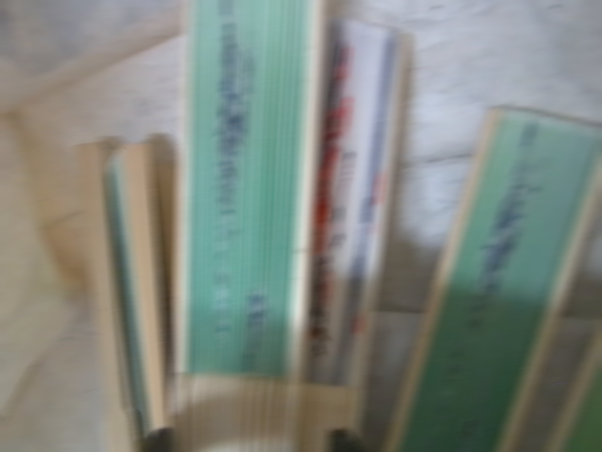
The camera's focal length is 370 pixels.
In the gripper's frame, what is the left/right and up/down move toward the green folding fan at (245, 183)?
0.2 in to the left and 2.3 in up in the gripper's frame.

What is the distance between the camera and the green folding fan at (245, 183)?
3.7 in.

